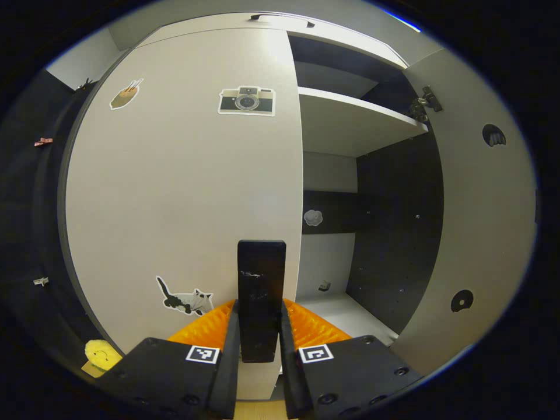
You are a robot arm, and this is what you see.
<question>Am I right that the shelf seen at (352, 116) is closer to the camera than pixel (259, 89), or not? Answer yes or no.</question>
<answer>no</answer>
<question>distance camera pixel (177, 259)
No need to be exact. Spell it out.</question>
<answer>thirteen centimetres</answer>
<question>Estimate depth: pixel (333, 255). No need to be exact. Spell it out.</question>
<answer>forty-nine centimetres</answer>
<question>Find the distance between pixel (351, 190) and the camera. No need to be exact. Spell it out.</question>
<answer>forty-eight centimetres</answer>
